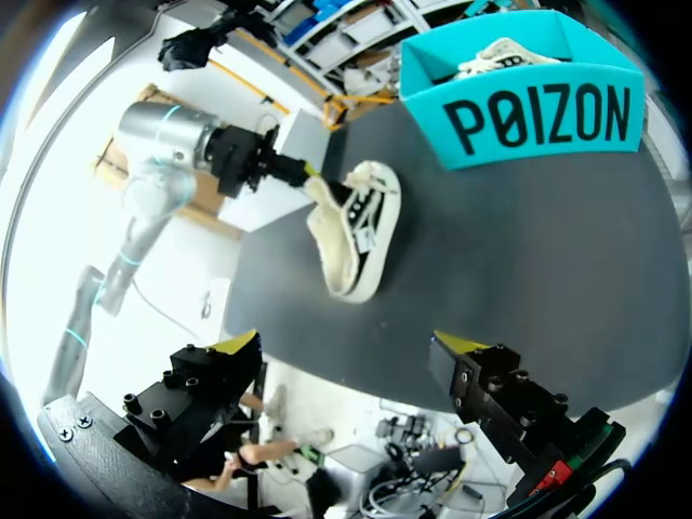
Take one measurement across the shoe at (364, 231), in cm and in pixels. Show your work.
True size ≈ 12.8 cm
Edge pixels: (318, 245), (396, 222)
Size in pixels = √((396 − 318)² + (245 − 222)²) = 81 px
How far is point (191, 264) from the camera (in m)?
1.324
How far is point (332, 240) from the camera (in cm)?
35.2
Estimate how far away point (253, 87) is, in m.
1.177
